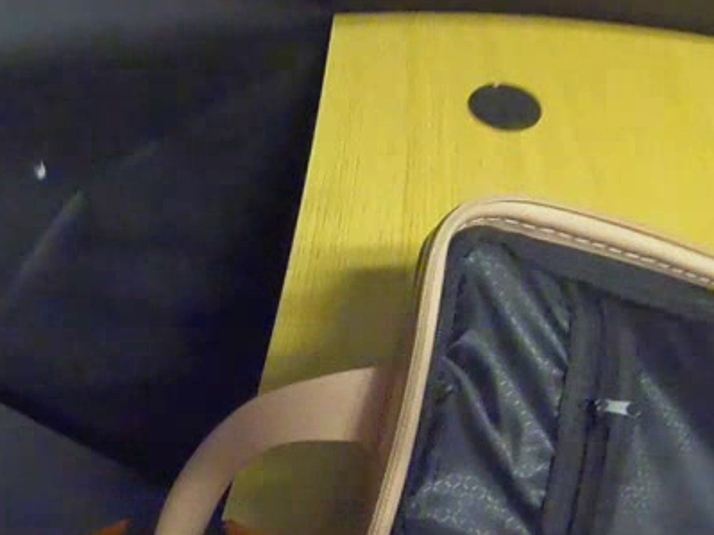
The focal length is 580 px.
From the camera's viewpoint, the closer of the zipped lining panel near <553, 471> and the spot at <494, 163> is the zipped lining panel near <553, 471>.
The spot at <373, 253> is at a depth of 13 in.
The nearer to the camera, of the spot at <553, 120> and the spot at <580, 369>, is the spot at <580, 369>.
Of the yellow wooden tabletop near <643, 113> and the spot at <197, 145>, nearest the camera position is the yellow wooden tabletop near <643, 113>.
Measured from the camera, the spot at <238, 24> is 16 in away.
